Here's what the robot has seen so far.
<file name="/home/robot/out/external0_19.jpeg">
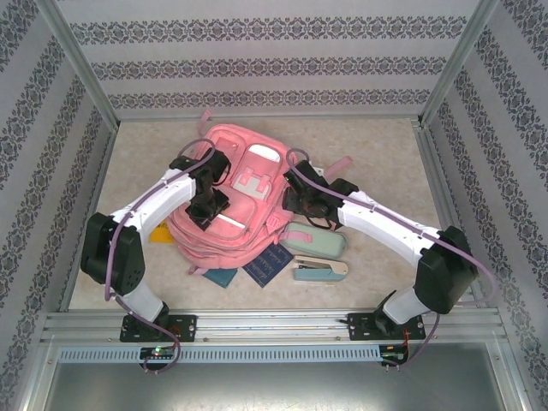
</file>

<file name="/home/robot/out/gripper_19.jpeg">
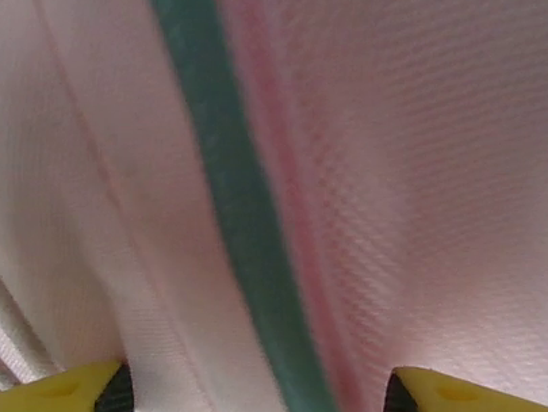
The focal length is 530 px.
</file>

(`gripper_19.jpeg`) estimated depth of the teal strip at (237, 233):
8.4cm.
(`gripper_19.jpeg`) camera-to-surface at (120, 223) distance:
8.5cm.
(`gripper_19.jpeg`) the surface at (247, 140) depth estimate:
7.7cm.
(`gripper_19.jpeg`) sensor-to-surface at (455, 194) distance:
7.9cm.
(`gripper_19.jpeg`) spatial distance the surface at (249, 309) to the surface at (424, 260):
3.0cm.
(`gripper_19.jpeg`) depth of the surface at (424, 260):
8.4cm.
